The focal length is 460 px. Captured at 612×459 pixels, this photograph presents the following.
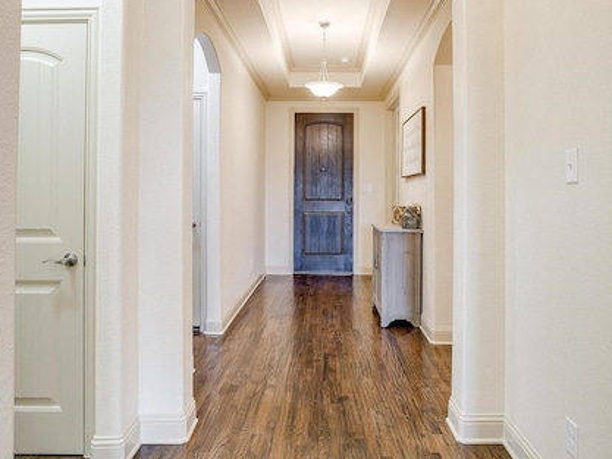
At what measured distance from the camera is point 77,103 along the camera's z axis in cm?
200

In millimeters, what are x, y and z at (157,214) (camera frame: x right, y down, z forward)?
(-676, -73, 2157)

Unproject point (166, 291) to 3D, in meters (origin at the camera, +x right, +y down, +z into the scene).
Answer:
(-0.63, 0.28, 2.18)

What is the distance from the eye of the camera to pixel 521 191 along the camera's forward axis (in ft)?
6.33

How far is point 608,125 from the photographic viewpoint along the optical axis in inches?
51.3

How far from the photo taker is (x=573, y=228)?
152 cm

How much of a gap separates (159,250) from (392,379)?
1.66 metres

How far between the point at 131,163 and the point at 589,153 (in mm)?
1784

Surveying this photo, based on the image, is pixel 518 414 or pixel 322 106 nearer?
pixel 518 414

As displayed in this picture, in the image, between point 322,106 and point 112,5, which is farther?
point 322,106

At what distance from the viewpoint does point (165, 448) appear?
2201mm

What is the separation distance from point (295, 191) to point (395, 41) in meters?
2.95

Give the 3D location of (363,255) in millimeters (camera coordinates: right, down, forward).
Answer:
(816, 359, 6524)

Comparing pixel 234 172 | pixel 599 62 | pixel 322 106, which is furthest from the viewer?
pixel 322 106

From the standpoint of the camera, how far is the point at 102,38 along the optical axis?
194 centimetres

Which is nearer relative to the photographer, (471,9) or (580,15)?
(580,15)

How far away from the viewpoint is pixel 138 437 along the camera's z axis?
221 cm

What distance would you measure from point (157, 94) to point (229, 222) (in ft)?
7.26

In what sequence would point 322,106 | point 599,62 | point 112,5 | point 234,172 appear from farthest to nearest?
1. point 322,106
2. point 234,172
3. point 112,5
4. point 599,62

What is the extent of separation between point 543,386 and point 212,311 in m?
2.72

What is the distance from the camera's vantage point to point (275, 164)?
6.47 m

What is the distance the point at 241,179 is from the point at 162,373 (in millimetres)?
2848

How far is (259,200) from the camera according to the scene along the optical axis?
5930 mm
